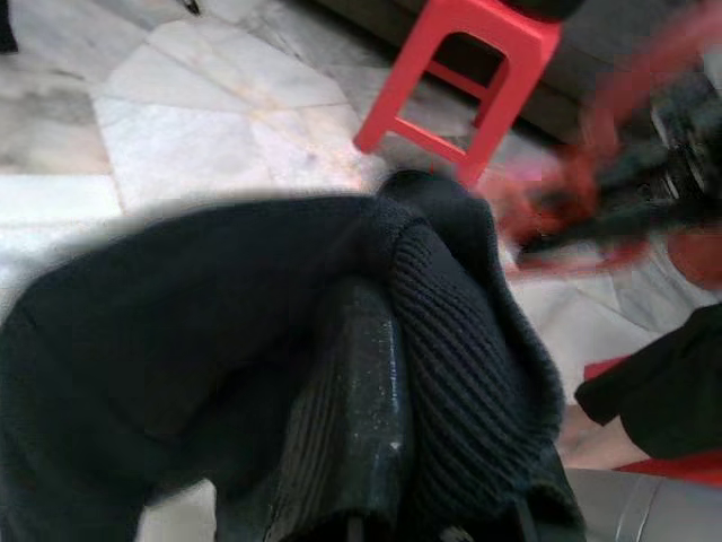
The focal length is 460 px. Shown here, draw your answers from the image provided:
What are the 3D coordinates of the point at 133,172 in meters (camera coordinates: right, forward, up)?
(-0.469, 0.920, 0.198)

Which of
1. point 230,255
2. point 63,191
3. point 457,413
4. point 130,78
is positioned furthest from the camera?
point 130,78

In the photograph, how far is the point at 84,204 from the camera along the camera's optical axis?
0.855 m

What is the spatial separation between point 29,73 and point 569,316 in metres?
1.340

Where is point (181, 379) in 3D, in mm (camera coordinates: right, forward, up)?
(-48, 120, -29)

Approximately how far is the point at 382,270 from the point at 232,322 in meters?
0.046

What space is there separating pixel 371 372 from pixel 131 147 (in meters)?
1.047

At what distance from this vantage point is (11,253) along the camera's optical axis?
0.775 m

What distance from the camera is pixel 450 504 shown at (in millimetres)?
55

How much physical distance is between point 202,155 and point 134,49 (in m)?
0.355

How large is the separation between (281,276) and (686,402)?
664mm

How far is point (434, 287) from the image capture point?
0.068 m

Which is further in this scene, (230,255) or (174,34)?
(174,34)

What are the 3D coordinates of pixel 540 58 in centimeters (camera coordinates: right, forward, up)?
(36.6, 93.5, 43.7)

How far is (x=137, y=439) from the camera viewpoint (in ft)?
0.444

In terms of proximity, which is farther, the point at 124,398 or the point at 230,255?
the point at 124,398

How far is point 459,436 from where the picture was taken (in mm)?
56

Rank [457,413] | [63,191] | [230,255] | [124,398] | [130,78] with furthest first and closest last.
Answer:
[130,78]
[63,191]
[124,398]
[230,255]
[457,413]

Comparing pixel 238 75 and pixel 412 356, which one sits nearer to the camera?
pixel 412 356

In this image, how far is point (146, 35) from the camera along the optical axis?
1121 millimetres

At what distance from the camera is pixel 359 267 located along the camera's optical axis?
3.30 inches

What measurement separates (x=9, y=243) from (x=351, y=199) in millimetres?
924

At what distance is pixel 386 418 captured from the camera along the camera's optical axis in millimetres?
56
